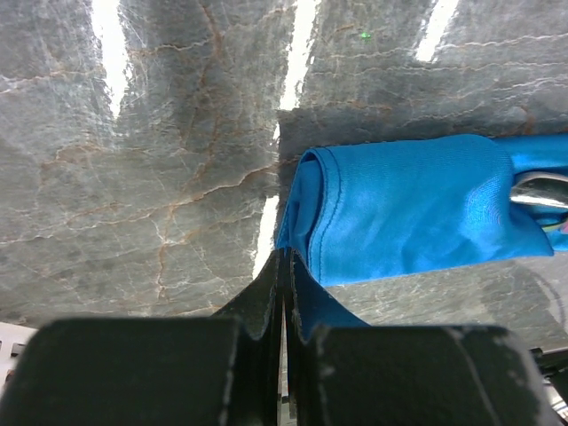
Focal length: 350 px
Depth ordering question: the spot at [48, 271] in front of the spot at [183, 37] relative to the camera? no
Now find how far the spot at [432, 157] is from the spot at [183, 37]. [inches] They're about 4.0 inches apart.
Distance of the spot at [274, 296] from the lens? [inches] Somewhere near 3.7 inches.
Of the spot at [64, 217] and the spot at [17, 347], which one is farther from the camera? The spot at [17, 347], by depth.
If you measured straight from the spot at [17, 347] to the spot at [437, 162] with a ruler, what would you get? [inches] Roughly 7.9 inches in a straight line.
Estimate the camera's range to the spot at [437, 162]. [inches] Approximately 5.5 inches.
Camera distance of the spot at [432, 157]? [inches] It's 5.5 inches away.
